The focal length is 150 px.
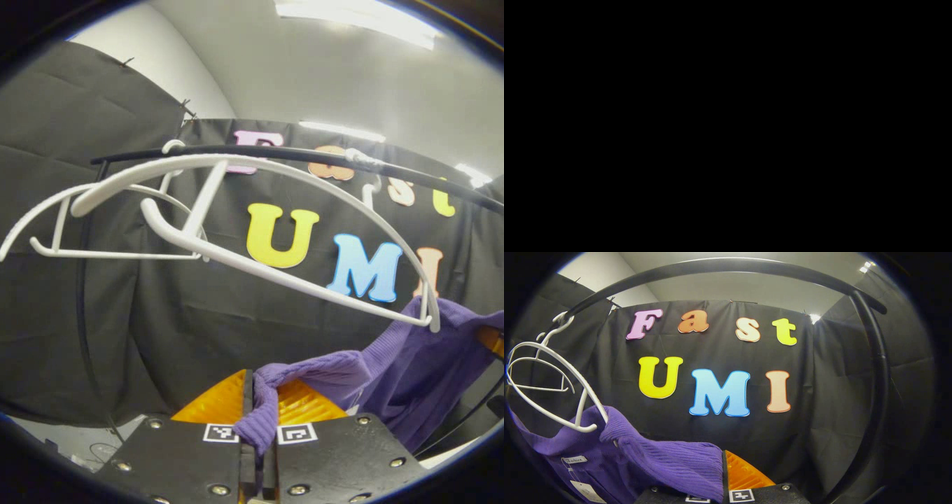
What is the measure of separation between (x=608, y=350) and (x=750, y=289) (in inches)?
98.20

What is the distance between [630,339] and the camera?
898 millimetres

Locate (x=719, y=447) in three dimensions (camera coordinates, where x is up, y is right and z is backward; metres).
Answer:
(-0.471, -0.043, -0.776)

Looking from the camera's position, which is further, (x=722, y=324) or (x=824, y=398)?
(x=722, y=324)

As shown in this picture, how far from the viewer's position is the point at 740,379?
0.884 meters

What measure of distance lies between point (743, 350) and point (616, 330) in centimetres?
107.3

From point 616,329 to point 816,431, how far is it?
5.565 feet

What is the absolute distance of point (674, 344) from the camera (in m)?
0.925

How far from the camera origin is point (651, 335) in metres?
0.923

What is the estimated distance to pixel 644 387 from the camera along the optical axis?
822mm

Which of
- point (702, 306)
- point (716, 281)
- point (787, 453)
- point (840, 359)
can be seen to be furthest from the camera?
point (716, 281)

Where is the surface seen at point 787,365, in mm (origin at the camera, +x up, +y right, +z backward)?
(98, 414, -933)

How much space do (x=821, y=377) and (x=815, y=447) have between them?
0.502 meters

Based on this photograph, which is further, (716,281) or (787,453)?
(716,281)

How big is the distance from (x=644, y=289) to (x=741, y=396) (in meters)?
2.906

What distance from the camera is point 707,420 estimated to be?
808mm

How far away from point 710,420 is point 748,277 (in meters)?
2.529

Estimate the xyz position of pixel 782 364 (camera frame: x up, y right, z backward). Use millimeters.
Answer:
(103, 376, -932)

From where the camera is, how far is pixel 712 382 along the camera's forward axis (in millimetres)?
868

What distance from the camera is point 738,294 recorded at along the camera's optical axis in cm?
232.9

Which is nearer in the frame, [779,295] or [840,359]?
[840,359]

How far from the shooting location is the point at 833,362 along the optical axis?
2.362ft

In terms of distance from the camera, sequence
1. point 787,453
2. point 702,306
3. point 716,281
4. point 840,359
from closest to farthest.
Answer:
point 840,359 → point 787,453 → point 702,306 → point 716,281
